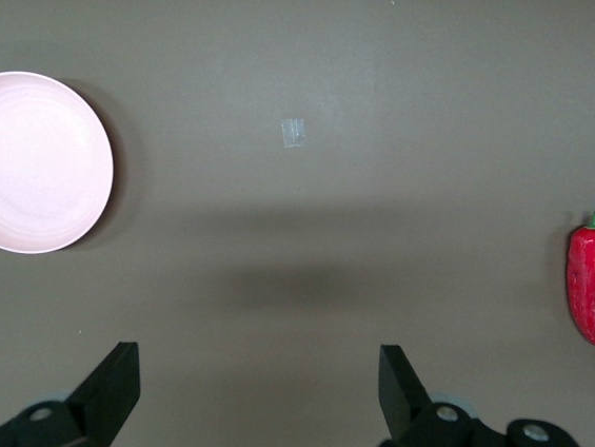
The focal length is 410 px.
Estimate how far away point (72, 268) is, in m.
0.484
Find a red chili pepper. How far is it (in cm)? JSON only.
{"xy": [586, 249], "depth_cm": 43.4}
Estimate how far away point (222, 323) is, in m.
0.484
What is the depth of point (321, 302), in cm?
47.6
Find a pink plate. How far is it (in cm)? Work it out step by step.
Position in the image: (28, 154)
Endpoints: (30, 73), (30, 253)
Size in the image = 253 − 73 = 180 px
Physical size ≈ 20.0 cm
Distance = focal length × physical size ÷ size in the image = 410 × 20.0 ÷ 180 = 45.6 cm
